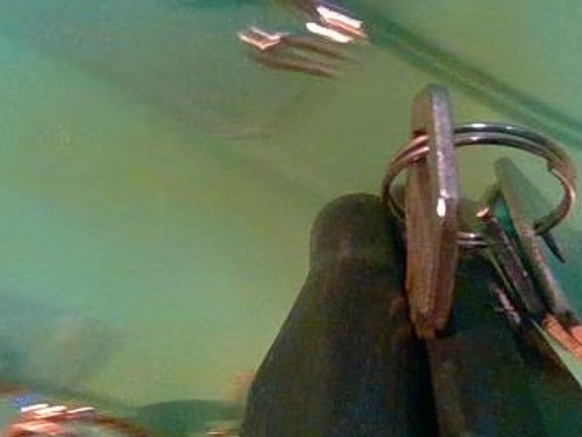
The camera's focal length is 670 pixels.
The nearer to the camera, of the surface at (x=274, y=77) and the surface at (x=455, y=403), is the surface at (x=455, y=403).
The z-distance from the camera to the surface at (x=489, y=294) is 7cm.
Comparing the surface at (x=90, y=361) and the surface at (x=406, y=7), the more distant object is the surface at (x=90, y=361).
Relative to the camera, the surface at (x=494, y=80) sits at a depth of 10cm.
